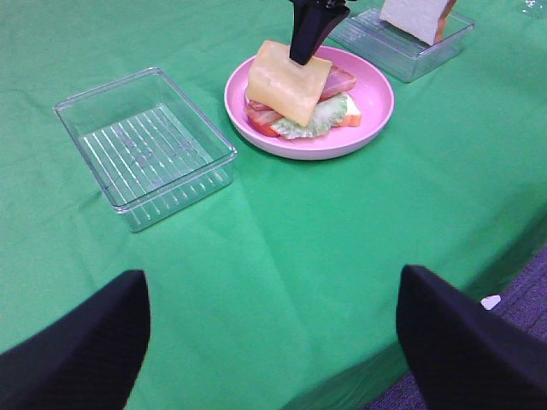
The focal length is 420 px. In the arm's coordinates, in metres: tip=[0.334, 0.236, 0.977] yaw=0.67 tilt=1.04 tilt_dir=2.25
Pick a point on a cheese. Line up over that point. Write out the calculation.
Cheese: pixel (287, 85)
Going straight down, the gripper lands: below the image
Error right in the image ≈ 0.022 m
Error up in the image ≈ 0.335 m
Image right, in the arm's axes = (cos(yaw), sin(yaw)) = (cos(0.67), sin(0.67)) = (0.784, 0.621)
Image up, in the arm's axes = (-sin(yaw), cos(yaw)) = (-0.621, 0.784)
Move = error right × image right + error up × image up = 0.022 × (0.784, 0.621) + 0.335 × (-0.621, 0.784) = (-0.191, 0.276) m
New position = tip + move = (0.334, 0.236) + (-0.191, 0.276) = (0.143, 0.512) m
Distance to move = √((-0.191)² + 0.276²) = 0.336 m
Lined up before moving (within 0.02 m)? 0.336 ≥ 0.02, so no
